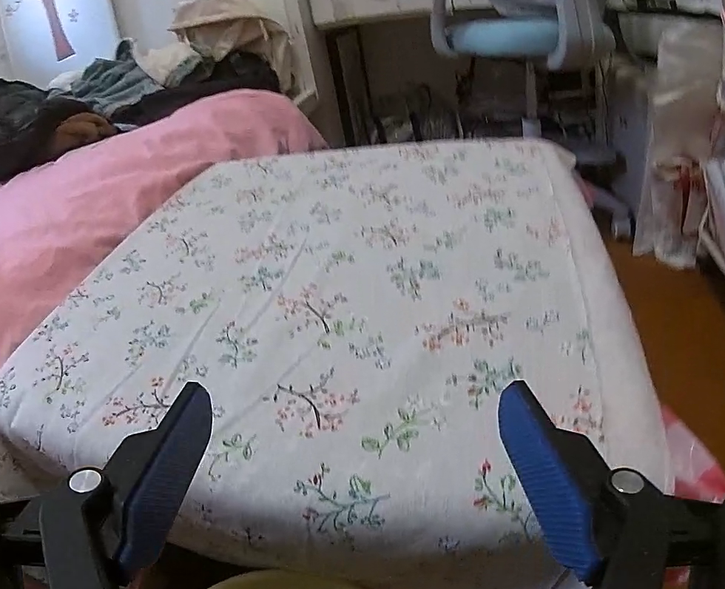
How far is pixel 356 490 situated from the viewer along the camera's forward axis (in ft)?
0.659

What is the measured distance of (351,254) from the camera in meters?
0.385

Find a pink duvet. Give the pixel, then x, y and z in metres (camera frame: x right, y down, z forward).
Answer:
(61, 203), at (-0.403, -0.116, 0.504)

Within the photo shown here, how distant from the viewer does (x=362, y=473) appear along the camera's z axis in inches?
8.19

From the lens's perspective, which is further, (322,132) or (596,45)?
(322,132)

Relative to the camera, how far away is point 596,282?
0.292 m

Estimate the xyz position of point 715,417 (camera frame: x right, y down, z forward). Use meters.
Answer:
(0.622, 0.227, 0.604)

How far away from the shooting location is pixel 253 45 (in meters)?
1.088

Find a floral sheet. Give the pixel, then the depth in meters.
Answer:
[356, 270], 0.363 meters

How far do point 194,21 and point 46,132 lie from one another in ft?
1.653

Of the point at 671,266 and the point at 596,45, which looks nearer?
the point at 596,45

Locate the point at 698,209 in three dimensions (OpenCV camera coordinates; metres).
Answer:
(0.758, -0.178, 0.808)

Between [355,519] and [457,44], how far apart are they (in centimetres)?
99.6

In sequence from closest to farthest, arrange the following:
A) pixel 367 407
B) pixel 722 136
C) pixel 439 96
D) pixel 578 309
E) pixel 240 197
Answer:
1. pixel 367 407
2. pixel 578 309
3. pixel 240 197
4. pixel 722 136
5. pixel 439 96

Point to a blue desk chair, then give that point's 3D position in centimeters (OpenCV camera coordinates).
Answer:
(512,26), at (31.0, -54.0, 77.6)

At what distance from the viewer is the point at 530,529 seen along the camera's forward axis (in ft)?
0.571

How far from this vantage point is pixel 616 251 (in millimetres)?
1045

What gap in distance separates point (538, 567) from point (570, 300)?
17.2 centimetres

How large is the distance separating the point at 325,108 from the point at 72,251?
1.011 meters

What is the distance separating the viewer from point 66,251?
440mm
